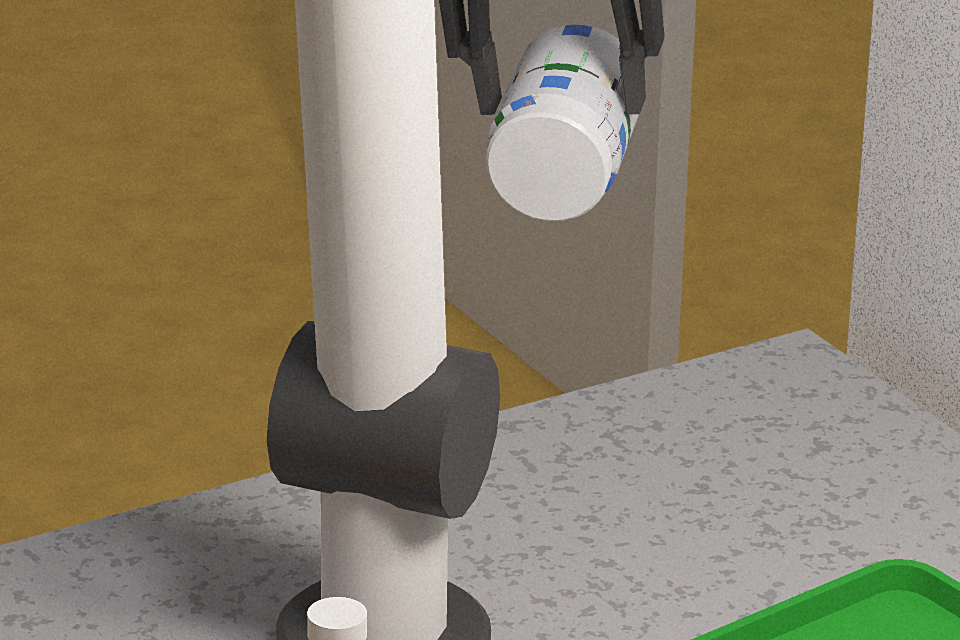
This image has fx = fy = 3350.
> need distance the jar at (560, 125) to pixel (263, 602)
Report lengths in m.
0.34 m
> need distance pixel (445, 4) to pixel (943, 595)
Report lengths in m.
0.47 m
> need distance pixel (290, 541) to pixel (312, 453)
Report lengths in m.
0.25 m
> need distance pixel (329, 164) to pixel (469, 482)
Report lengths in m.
0.22 m
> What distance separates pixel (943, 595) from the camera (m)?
2.03 m
